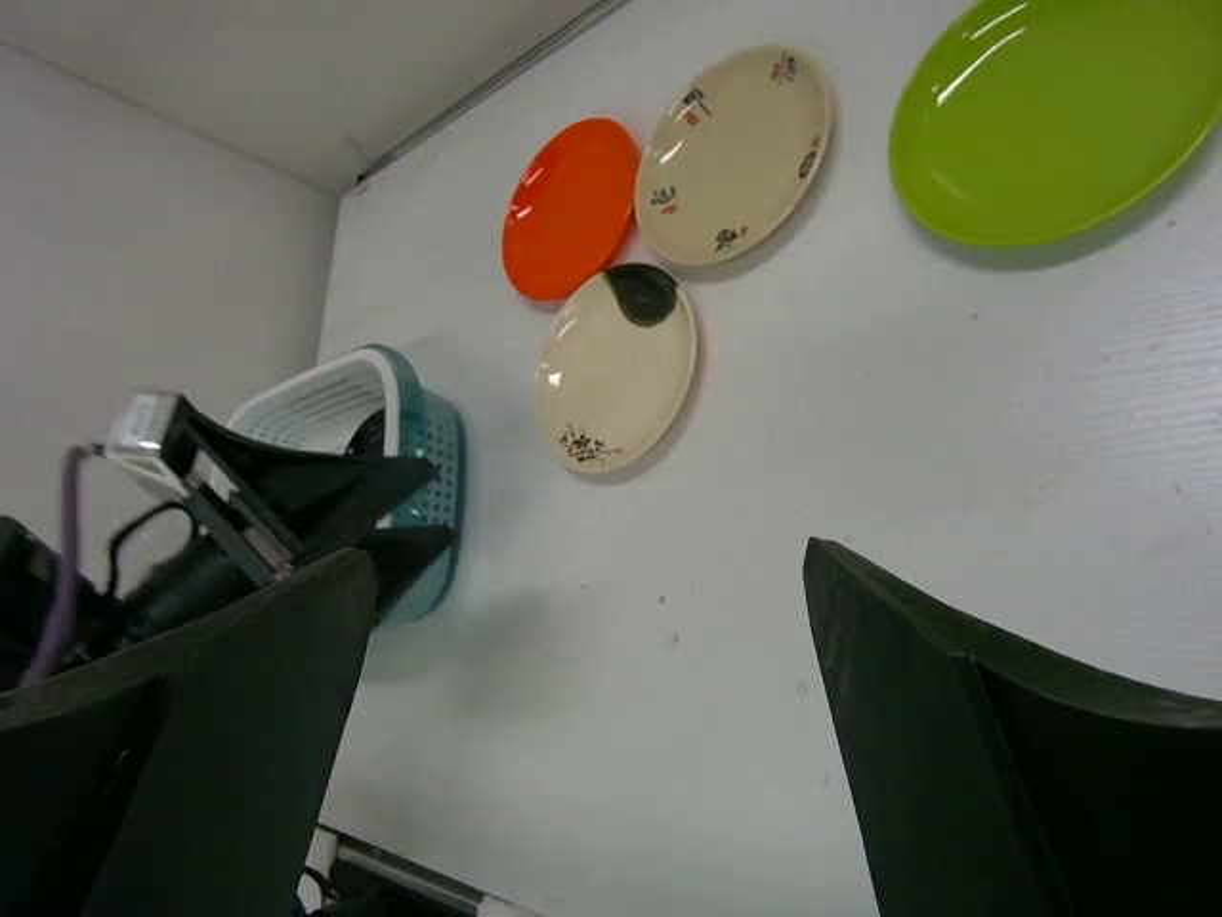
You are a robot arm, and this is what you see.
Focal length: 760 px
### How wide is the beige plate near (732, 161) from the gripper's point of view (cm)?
About 14.8 centimeters.

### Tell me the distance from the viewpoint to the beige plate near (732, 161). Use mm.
Depth: 500 millimeters.

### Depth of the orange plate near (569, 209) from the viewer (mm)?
Around 601 millimeters.

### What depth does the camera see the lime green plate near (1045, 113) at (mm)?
I'd say 366 millimeters.

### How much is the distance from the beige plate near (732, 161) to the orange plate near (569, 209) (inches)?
I get 6.0 inches.

